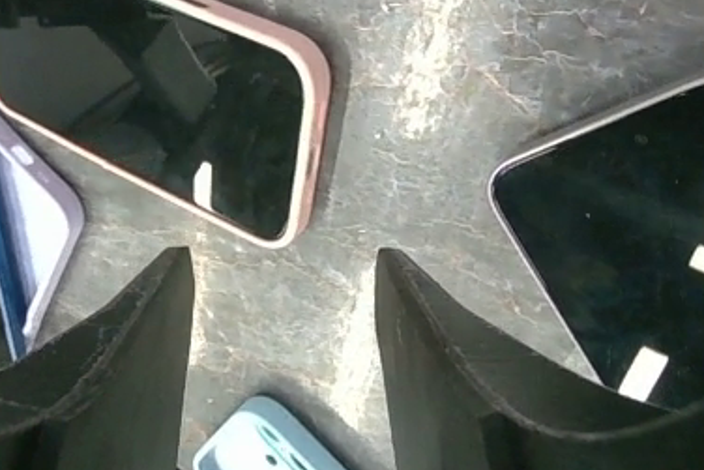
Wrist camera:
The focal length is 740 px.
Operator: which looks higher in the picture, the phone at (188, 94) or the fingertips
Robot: The phone at (188, 94).
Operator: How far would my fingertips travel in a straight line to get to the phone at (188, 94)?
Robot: About 103mm.
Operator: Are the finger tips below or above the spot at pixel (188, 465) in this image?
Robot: Above.
